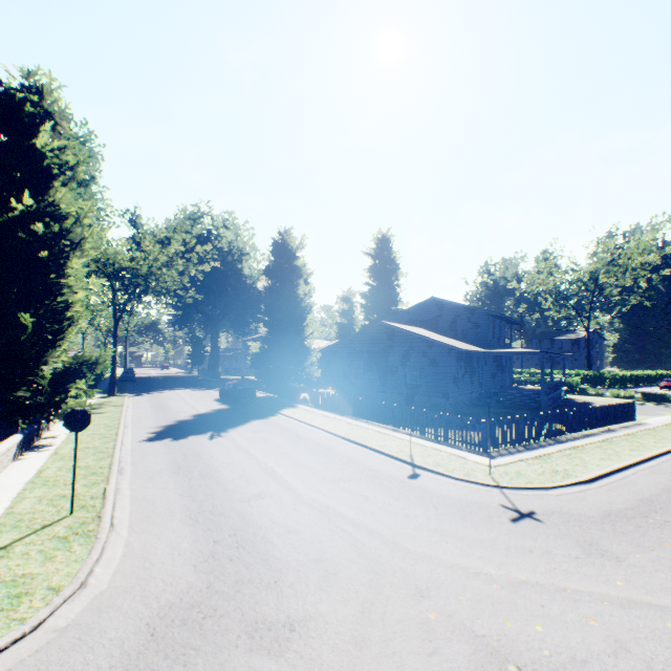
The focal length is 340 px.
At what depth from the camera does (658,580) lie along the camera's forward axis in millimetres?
5633

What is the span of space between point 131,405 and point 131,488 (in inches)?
738

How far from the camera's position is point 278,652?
415 cm

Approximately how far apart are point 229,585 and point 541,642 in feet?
14.7

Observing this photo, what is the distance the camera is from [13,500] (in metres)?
8.20

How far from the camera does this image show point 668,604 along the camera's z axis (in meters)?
5.07

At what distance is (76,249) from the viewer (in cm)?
1496

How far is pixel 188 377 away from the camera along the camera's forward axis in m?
59.4

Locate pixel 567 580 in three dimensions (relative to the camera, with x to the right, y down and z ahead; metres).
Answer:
(3.87, 4.08, 5.59)

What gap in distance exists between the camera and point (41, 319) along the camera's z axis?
1372 cm

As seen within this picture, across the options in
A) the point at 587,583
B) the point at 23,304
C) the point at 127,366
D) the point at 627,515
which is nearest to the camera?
the point at 587,583

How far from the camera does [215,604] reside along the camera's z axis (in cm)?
495

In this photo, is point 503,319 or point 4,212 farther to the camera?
point 503,319

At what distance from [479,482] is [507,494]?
0.84 meters

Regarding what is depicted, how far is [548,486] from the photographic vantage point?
9602 mm

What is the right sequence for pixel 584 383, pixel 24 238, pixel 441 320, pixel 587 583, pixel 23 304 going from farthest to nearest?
pixel 584 383
pixel 441 320
pixel 23 304
pixel 24 238
pixel 587 583

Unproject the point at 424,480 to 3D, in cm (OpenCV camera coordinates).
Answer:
(269, 441, 1019)

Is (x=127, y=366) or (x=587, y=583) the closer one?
(x=587, y=583)

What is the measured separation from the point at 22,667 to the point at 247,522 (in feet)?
12.9

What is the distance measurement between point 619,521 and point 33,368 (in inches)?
775

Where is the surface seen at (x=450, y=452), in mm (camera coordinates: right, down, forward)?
(4464, 4546, 13047)

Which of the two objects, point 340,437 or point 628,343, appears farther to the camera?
point 628,343

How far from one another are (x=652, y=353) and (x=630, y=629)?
9487 cm
